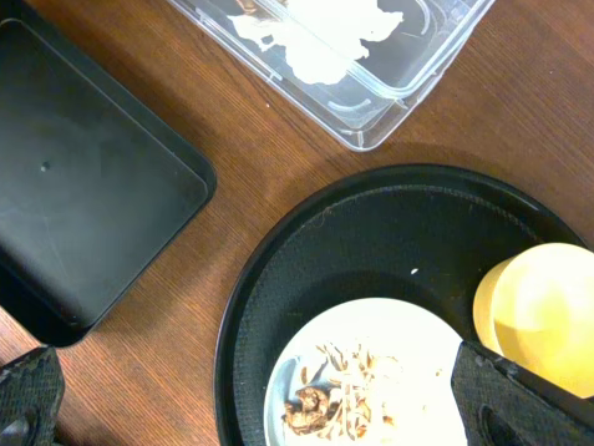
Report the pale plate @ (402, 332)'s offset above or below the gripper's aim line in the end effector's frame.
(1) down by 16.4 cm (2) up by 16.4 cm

(1) down by 16.4 cm

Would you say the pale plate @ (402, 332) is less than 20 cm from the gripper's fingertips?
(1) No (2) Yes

(1) No

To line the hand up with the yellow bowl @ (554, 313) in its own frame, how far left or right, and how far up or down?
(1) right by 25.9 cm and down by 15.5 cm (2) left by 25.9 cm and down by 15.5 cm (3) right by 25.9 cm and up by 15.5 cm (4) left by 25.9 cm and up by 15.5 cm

(1) right by 25.9 cm and down by 15.5 cm

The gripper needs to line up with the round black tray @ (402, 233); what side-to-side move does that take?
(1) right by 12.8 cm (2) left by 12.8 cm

(1) right by 12.8 cm

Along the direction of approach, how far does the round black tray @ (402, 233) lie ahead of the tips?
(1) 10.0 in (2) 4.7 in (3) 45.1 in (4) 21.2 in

(1) 10.0 in

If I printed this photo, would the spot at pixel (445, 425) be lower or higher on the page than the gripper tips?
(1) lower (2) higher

(1) lower

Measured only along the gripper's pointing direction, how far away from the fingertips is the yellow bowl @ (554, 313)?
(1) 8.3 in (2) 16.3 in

(1) 8.3 in

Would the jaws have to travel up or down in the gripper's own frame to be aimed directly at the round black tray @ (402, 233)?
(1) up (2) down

(2) down

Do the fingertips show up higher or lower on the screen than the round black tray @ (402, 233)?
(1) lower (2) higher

(1) lower

